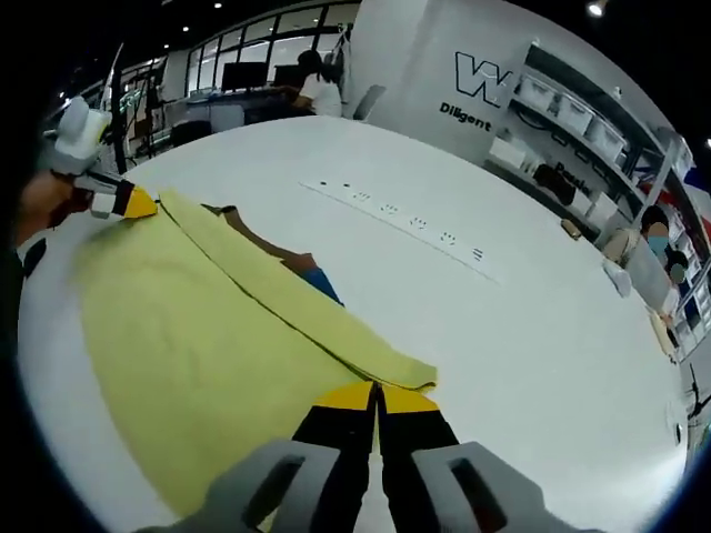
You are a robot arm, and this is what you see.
Work out how far pixel (448,163) is from the camera's viewpoint.
1) 57.2 centimeters
2) 26.1 centimeters
3) 125.3 centimeters
1) 57.2 centimeters

From the camera, how far is pixel (330,173)?
1) 58.5 centimeters
2) 100.0 centimeters
3) 34.3 centimeters
3) 34.3 centimeters

How far is pixel (380,224) from me, looking through this camera?
1) 26.4 centimeters
2) 7.7 centimeters
3) 14.2 centimeters
1) 26.4 centimeters

Hey, which is nearer the camera, pixel (428,380) or pixel (470,147)?
1) pixel (470,147)
2) pixel (428,380)
2) pixel (428,380)

the camera and pixel (220,388) more than 5 centimeters apart?
1) Yes
2) No
1) Yes

